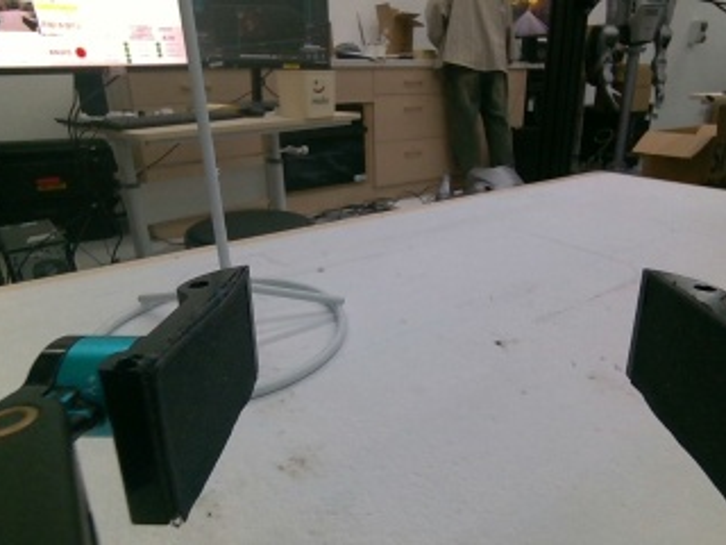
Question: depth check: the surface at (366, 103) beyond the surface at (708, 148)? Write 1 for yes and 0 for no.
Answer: 1

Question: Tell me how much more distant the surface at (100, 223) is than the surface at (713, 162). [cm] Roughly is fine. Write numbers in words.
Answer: fifty centimetres

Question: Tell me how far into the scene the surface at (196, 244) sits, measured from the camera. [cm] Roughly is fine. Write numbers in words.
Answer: one hundred sixteen centimetres

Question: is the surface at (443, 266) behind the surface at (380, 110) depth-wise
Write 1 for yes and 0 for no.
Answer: 0

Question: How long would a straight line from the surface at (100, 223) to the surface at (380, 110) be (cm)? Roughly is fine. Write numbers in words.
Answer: one hundred sixty centimetres

